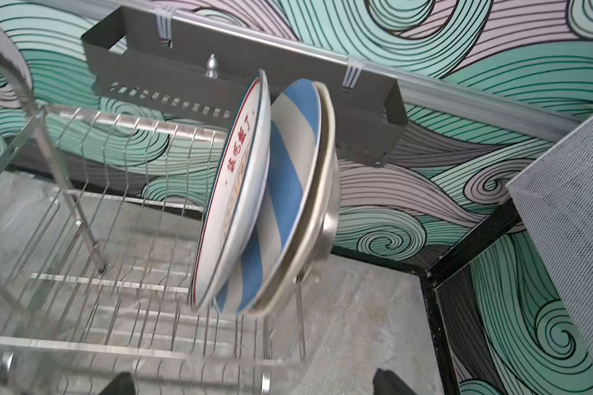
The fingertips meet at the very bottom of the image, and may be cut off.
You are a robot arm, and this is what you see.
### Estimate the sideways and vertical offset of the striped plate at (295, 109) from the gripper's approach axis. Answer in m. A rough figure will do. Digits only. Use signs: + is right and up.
[0.04, 0.05]

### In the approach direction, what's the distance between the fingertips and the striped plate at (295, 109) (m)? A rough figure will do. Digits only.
0.18

